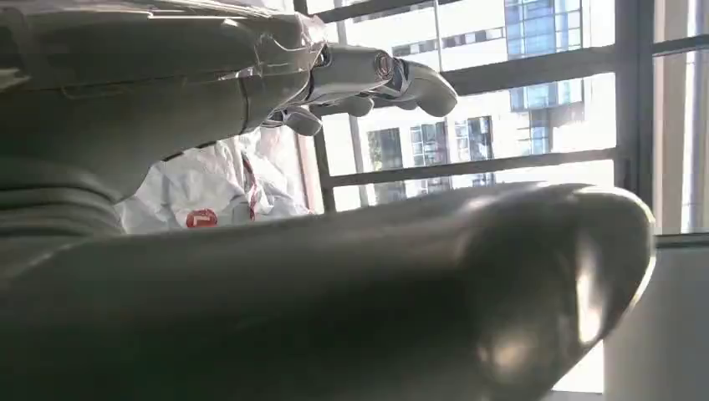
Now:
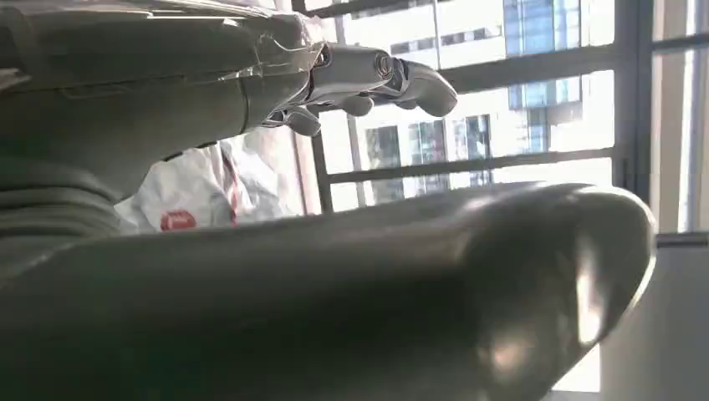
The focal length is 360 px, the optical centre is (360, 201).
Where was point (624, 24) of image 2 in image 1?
[624, 25]
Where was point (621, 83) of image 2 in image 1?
[622, 85]
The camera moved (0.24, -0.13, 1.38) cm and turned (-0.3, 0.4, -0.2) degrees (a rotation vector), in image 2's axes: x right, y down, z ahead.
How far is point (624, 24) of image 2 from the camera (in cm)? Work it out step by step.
In image 1: (624, 25)
Lens distortion: small
Corrected for the turn = (624, 25) rotated by (0.3, -0.4, 0.2) degrees = (621, 24)
Disparity in x = 621 - 624 = -3 px, too small to triangulate
Depth by eye ≈ 208.3 cm
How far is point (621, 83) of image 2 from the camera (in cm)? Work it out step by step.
In image 1: (622, 85)
Lens distortion: small
Corrected for the turn = (622, 85) rotated by (0.3, -0.4, 0.2) degrees = (619, 84)
Disparity in x = 619 - 621 = -2 px, too small to triangulate
Depth by eye ≈ 212.6 cm
